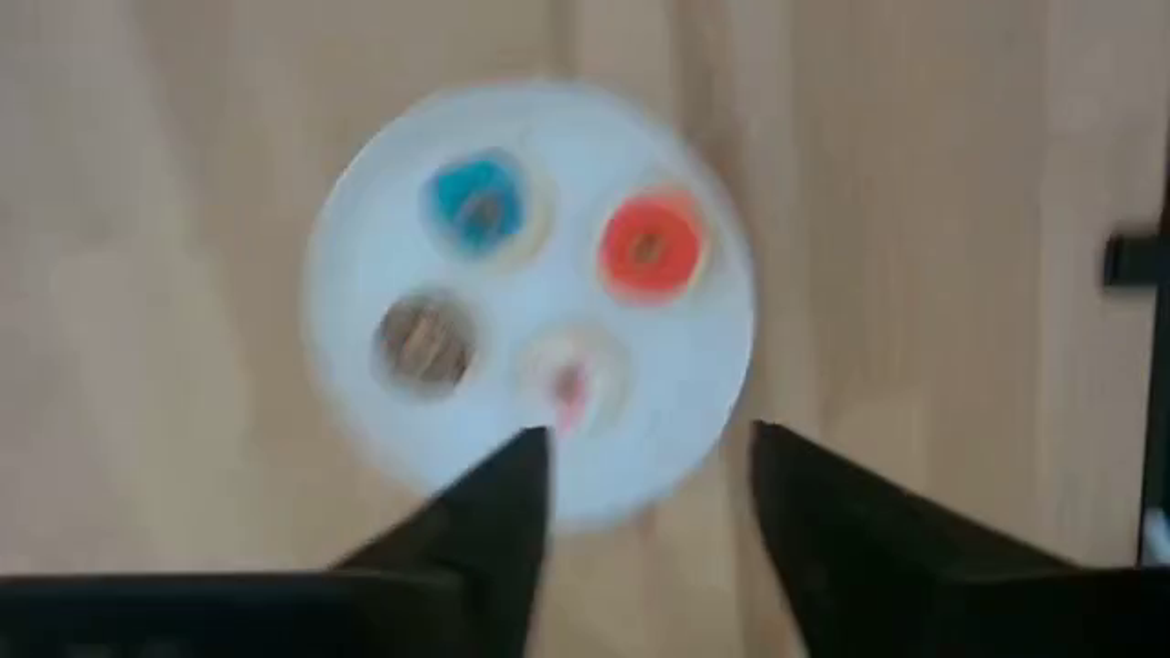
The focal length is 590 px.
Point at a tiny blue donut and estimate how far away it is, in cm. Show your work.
Location: (478, 185)
Endpoints: (470, 158), (484, 256)
Apparent size = sqrt((484 - 470)^2 + (256 - 158)^2) = 99 px
Real size ≈ 4.1 cm
Depth = focal length * real size / apparent size = 590 * 4.1 / 99 = 24.4 cm
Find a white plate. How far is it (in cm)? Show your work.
Location: (595, 148)
Endpoints: (311, 237), (749, 354)
Apparent size = sqrt((749 - 311)^2 + (354 - 237)^2) = 453 px
Real size ≈ 19.6 cm
Depth = focal length * real size / apparent size = 590 * 19.6 / 453 = 25.5 cm
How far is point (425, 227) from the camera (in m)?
0.259
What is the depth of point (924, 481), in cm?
28.4
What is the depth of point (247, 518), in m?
0.327
